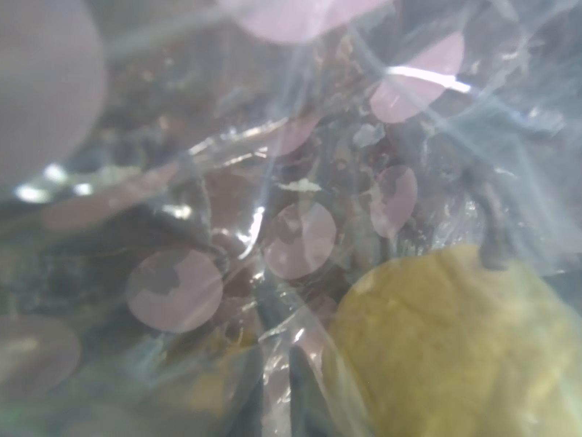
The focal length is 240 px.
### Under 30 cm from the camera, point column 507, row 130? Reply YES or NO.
YES.

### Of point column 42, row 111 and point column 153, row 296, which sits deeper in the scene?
Point column 153, row 296.

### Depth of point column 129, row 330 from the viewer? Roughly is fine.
About 7 cm.

